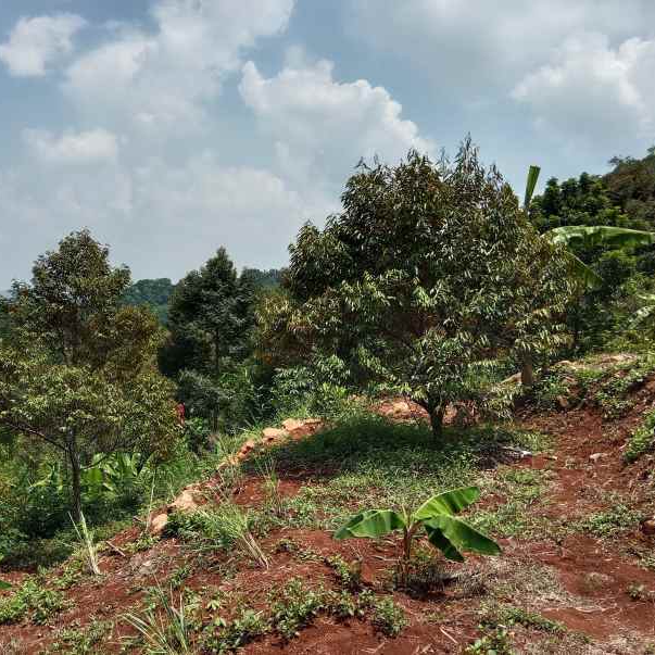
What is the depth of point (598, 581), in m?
4.625
